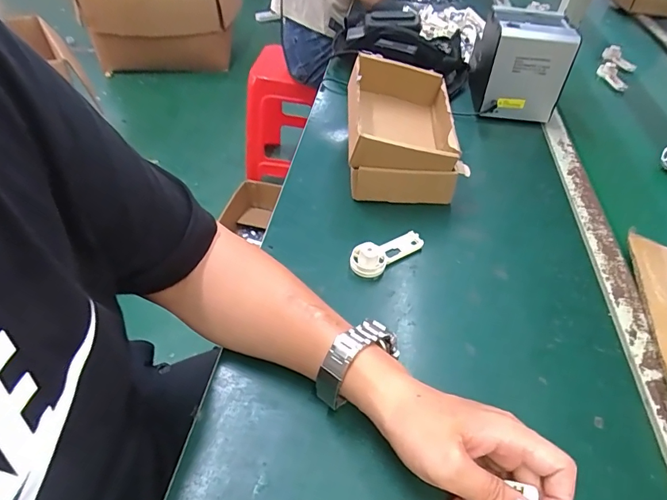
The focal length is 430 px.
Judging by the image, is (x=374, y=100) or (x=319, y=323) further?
(x=374, y=100)

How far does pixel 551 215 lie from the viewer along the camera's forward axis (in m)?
0.545

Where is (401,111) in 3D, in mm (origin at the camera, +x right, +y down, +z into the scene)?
(101, -202, 618)

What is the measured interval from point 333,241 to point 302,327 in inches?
7.11

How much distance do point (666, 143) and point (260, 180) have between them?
3.980 feet

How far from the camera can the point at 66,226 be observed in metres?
0.287

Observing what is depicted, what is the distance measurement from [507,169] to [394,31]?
34.0 cm

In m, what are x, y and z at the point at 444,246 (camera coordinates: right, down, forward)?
(0.137, -0.005, 0.515)

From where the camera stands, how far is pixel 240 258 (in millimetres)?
407

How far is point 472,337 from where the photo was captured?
0.419 m

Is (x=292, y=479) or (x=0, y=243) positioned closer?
(x=0, y=243)

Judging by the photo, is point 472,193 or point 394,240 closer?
point 394,240

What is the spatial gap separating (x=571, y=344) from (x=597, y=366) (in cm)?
3.0

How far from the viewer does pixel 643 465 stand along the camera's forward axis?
1.101ft

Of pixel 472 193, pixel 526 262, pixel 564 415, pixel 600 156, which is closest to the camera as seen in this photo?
pixel 564 415

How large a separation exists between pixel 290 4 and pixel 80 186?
106.7cm

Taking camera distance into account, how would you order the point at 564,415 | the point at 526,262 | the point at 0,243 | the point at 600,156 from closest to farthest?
1. the point at 0,243
2. the point at 564,415
3. the point at 526,262
4. the point at 600,156

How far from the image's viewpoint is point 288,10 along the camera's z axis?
1173 mm

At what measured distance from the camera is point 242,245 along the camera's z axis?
0.424 metres

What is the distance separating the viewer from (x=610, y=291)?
46.4 cm

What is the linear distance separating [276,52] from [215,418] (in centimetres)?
132.4

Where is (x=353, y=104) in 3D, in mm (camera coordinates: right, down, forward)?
(27, -183, 539)

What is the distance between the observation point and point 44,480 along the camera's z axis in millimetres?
277
